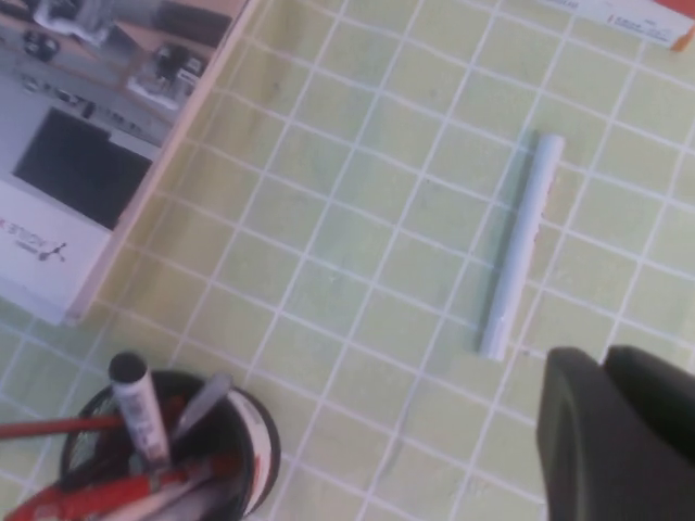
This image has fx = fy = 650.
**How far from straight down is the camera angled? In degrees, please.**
11

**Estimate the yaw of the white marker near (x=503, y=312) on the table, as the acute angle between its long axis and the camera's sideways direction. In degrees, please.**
73

